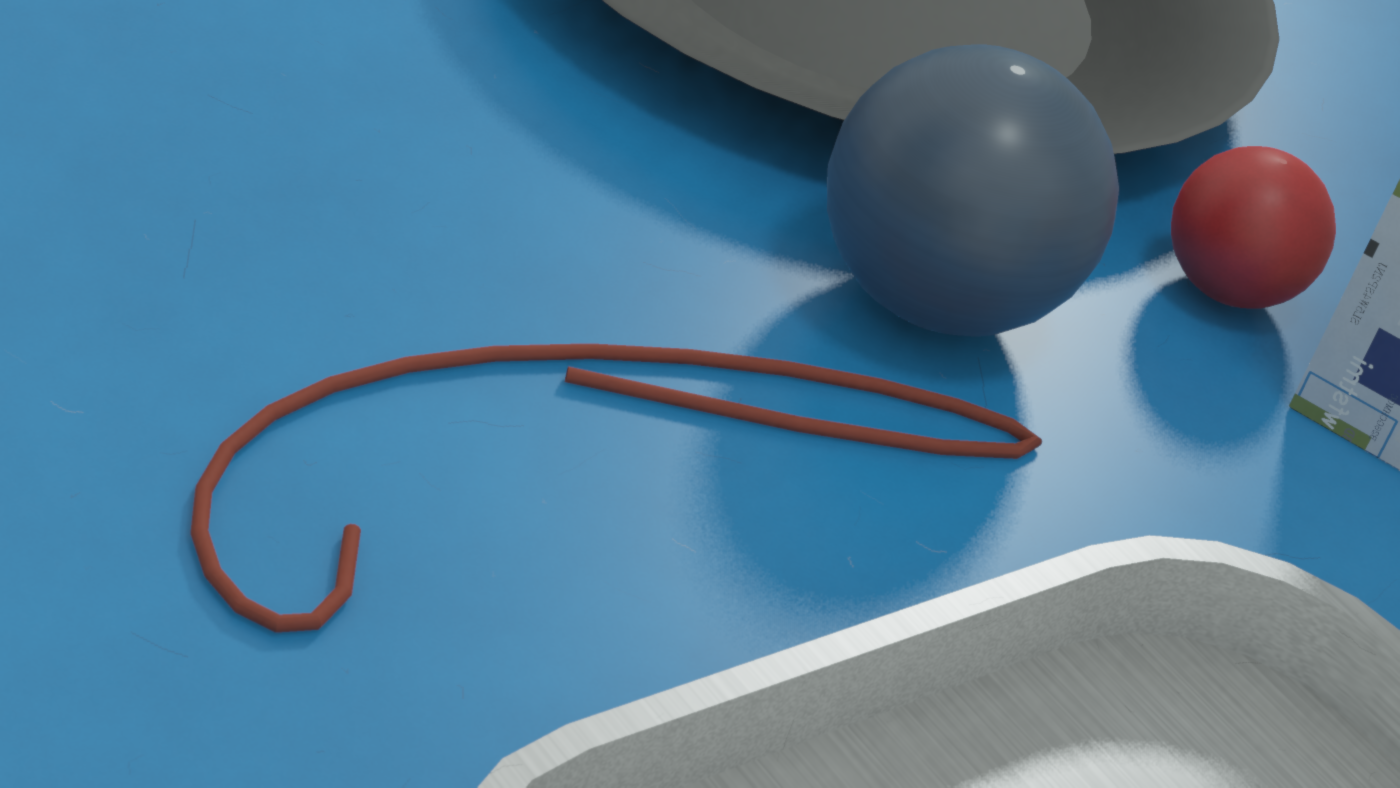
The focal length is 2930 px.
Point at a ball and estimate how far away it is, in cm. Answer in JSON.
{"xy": [1253, 227], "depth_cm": 69.8}
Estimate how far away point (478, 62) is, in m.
0.723
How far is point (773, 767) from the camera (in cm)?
55.2
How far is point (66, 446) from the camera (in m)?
0.576
